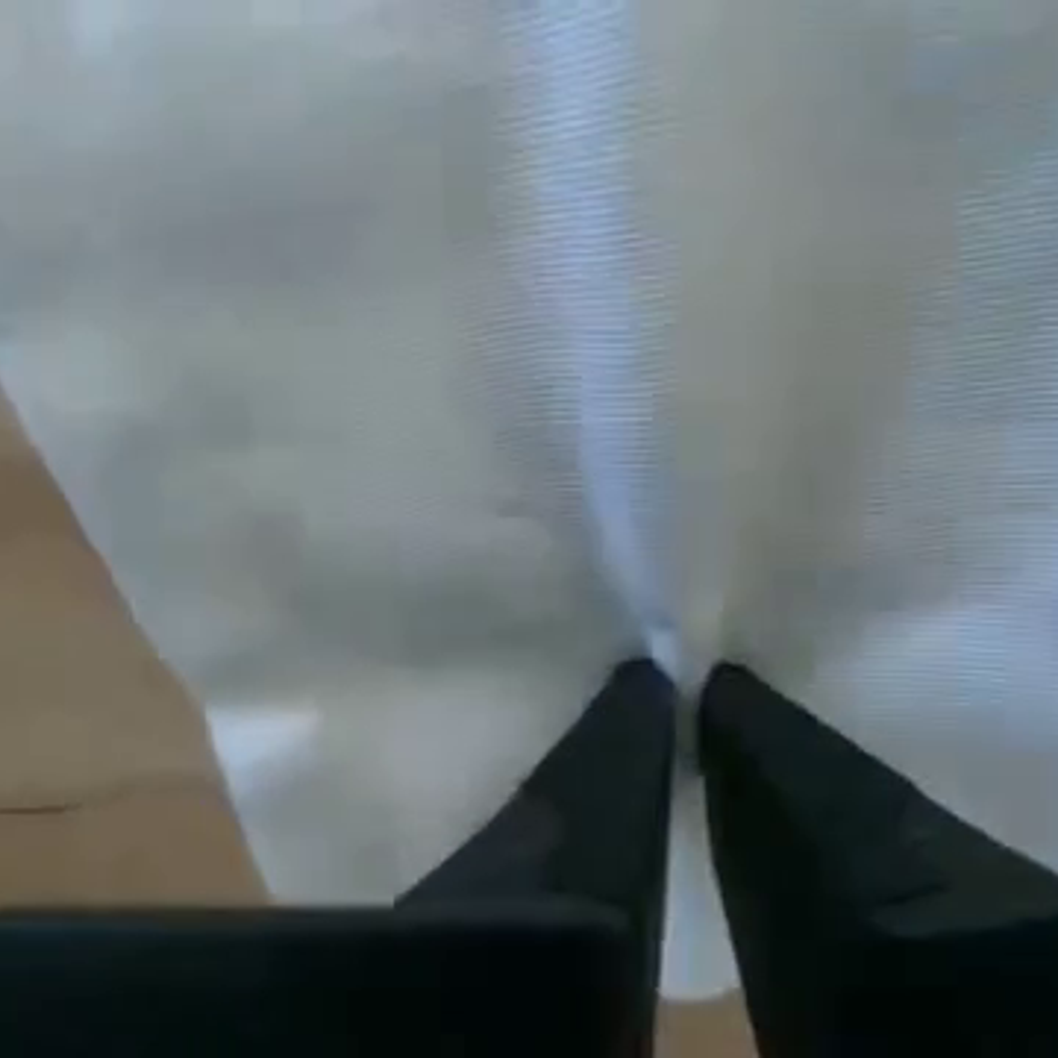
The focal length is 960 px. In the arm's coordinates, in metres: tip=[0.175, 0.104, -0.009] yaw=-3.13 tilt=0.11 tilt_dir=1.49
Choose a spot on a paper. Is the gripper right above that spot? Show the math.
Paper: at (571, 333)
Spot straight below the gripper: (673, 670)
Error right in the picture ≈ -0.012 m
Error up in the picture ≈ 0.041 m
Picture right, in the arm's axes = (cos(yaw), sin(yaw)) = (cos(-3.13), sin(-3.13)) = (-1.000, -0.012)
Picture up, in the arm's axes = (-sin(yaw), cos(yaw)) = (0.012, -1.000)
Move = error right × picture right + error up × picture up = -0.012 × (-1.000, -0.012) + 0.041 × (0.012, -1.000) = (0.012, -0.041) m
New position = tip + move = (0.175, 0.104) + (0.012, -0.041) = (0.187, 0.063) m
Length of the move = √(0.012² + (-0.041)²) = 0.043 m
Lined up (within 0.02 m)? 0.043 ≥ 0.02, so no
